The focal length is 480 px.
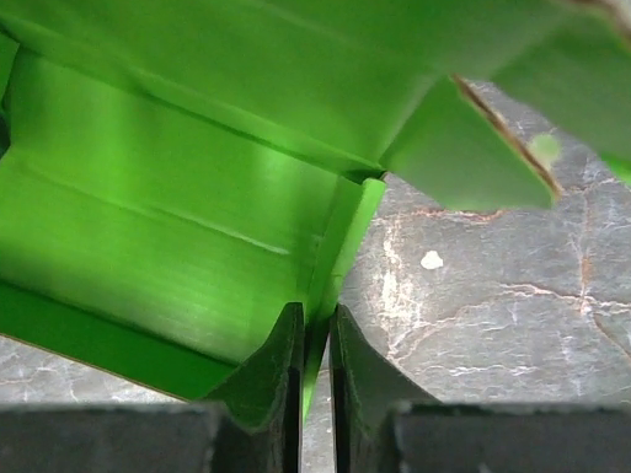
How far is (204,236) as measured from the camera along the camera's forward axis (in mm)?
159

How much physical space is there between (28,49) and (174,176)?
5.6 cm

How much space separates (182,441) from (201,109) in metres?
0.13

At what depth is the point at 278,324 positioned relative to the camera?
5.06 inches

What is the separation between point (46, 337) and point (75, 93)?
7.8 cm

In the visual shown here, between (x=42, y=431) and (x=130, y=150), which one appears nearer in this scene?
(x=42, y=431)

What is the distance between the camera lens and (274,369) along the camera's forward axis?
9.6 centimetres

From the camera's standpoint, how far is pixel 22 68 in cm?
15.1

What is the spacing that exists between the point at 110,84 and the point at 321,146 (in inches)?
2.74

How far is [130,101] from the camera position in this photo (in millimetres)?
153

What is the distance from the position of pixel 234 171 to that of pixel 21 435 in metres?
0.13

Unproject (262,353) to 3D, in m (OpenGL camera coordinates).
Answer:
(-0.012, -0.026, -0.106)

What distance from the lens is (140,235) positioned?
0.16 meters

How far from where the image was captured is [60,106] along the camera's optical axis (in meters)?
0.15

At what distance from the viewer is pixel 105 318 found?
0.16 meters

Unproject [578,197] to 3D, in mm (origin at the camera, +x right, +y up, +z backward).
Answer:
(89, 13, -161)

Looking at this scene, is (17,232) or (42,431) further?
(17,232)

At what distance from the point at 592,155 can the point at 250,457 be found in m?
0.16

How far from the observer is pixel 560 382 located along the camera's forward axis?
0.544 feet

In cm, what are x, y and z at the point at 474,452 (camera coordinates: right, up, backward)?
(1.1, -1.5, -3.1)
